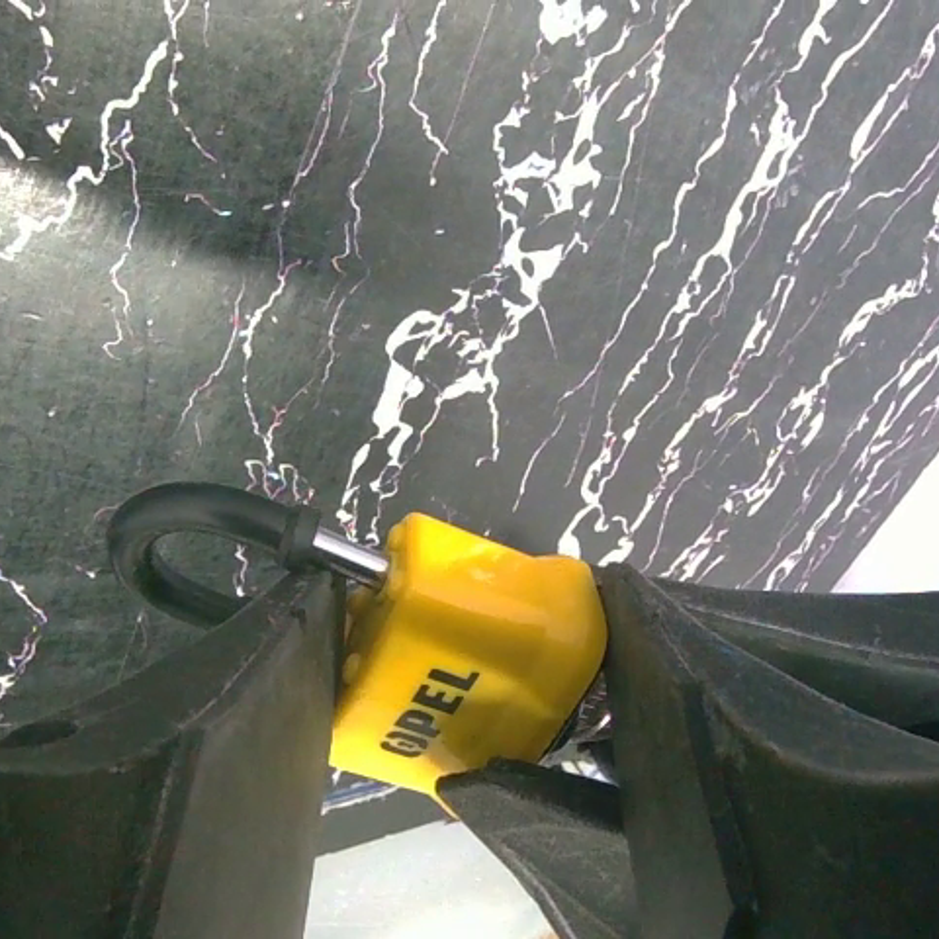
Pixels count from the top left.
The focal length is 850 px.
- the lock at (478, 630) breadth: 37 millimetres
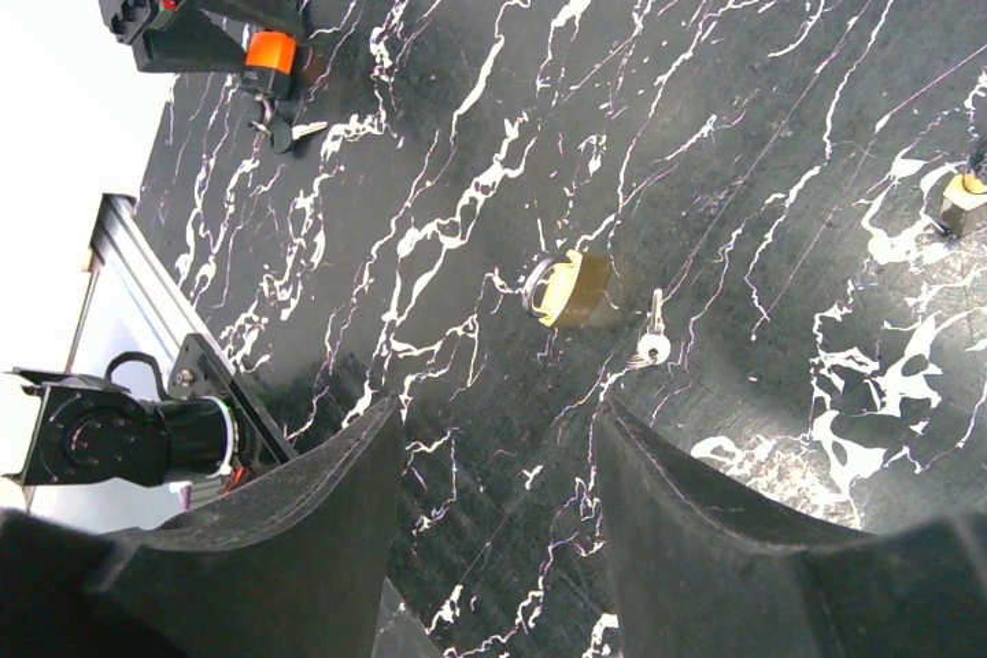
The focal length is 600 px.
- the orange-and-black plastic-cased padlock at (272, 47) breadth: 33 millimetres
